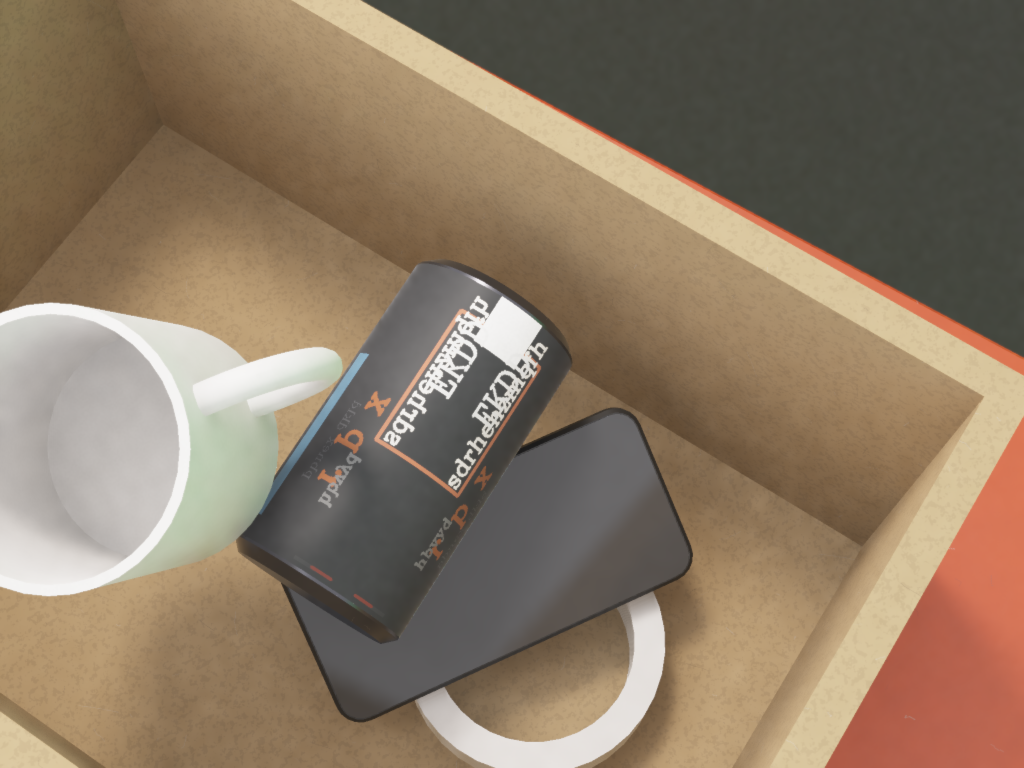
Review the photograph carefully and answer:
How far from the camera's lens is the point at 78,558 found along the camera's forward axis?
1.586 ft

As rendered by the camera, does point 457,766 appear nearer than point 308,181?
Yes

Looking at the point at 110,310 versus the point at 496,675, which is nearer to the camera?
the point at 496,675

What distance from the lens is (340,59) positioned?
529 mm

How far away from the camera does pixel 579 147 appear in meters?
0.49

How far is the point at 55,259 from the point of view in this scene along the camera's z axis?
663 mm

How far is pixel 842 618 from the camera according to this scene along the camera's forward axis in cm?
48.9

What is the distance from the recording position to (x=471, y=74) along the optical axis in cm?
50.4

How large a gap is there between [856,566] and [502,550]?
13.4 centimetres

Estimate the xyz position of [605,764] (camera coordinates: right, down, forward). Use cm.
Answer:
(3.6, 14.5, 58.6)

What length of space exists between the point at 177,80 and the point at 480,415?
222 millimetres

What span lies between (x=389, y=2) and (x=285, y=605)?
0.87 m

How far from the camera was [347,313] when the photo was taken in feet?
2.15

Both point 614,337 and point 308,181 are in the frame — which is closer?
point 614,337

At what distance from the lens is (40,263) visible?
2.161 ft

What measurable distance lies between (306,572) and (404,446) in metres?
0.05

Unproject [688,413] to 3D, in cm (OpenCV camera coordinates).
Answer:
(7.0, 1.2, 60.9)
